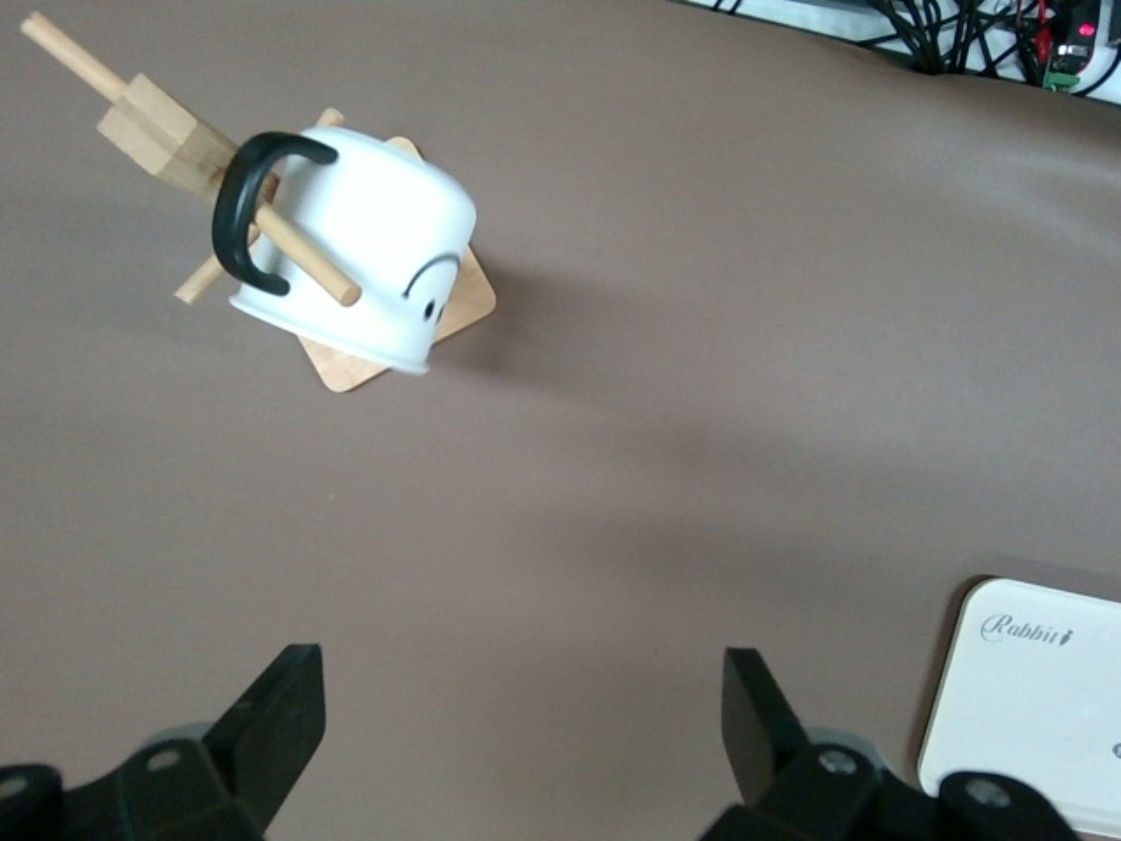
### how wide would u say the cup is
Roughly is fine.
103 mm.

